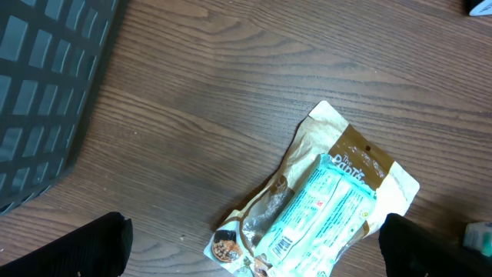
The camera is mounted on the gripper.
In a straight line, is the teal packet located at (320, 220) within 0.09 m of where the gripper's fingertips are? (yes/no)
No
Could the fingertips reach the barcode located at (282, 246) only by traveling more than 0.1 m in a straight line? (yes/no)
Yes
